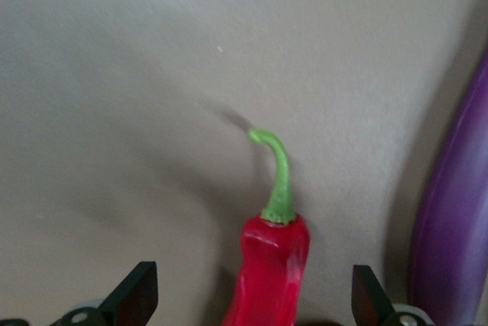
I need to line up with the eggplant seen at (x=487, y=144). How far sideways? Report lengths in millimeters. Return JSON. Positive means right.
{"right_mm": 115}

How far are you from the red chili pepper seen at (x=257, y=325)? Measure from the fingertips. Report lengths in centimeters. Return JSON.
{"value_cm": 1.9}

